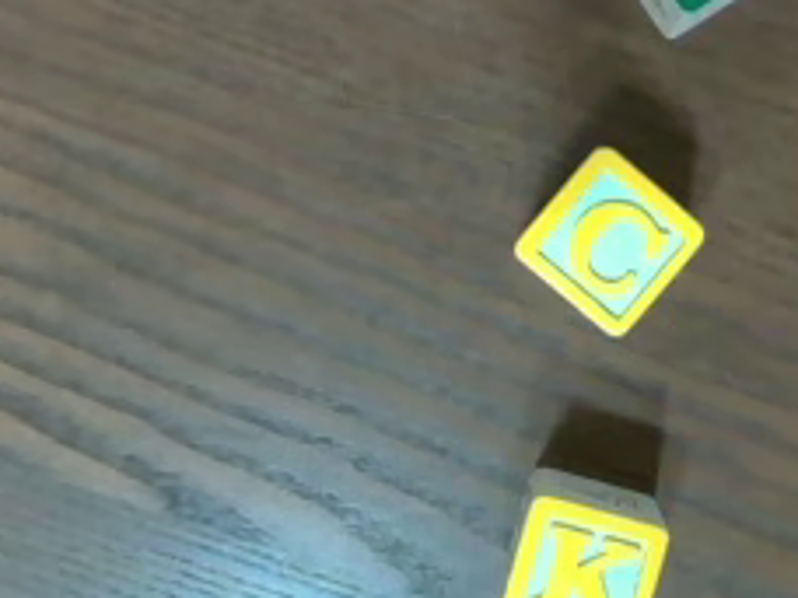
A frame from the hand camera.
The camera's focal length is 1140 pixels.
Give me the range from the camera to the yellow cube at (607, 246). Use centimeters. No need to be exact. 24 cm
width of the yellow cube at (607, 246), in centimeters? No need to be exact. 3 cm
